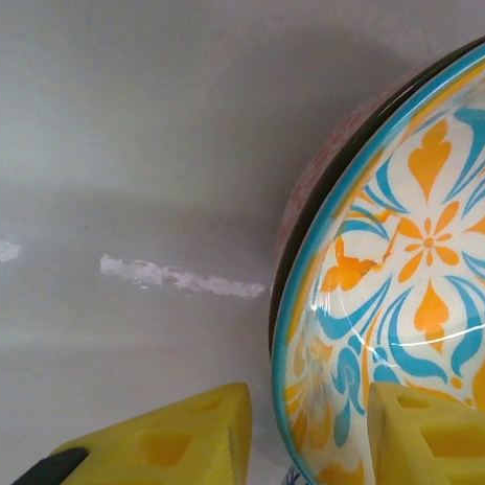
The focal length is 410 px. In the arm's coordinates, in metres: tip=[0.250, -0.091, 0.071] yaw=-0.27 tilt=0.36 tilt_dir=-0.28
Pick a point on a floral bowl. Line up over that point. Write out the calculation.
Floral bowl: pixel (463, 271)
Spot straight below the gripper: (252, 290)
Gap right in the picture ≈ 0.067 m
Gap up in the picture ≈ 0.005 m
Picture right, in the arm's axes = (cos(yaw), sin(yaw)) = (cos(-0.27), sin(-0.27)) = (0.964, -0.267)
Picture up, in the arm's axes = (-sin(yaw), cos(yaw)) = (0.267, 0.964)
Move = gap right × picture right + gap up × picture up = 0.067 × (0.964, -0.267) + 0.005 × (0.267, 0.964) = (0.066, -0.013) m
Goal = tip + move = (0.250, -0.091) + (0.066, -0.013) = (0.316, -0.104) m
Distance to move = √(0.066² + (-0.013)²) = 0.067 m
Lined up already (within 0.02 m)? 0.067 ≥ 0.02, so no
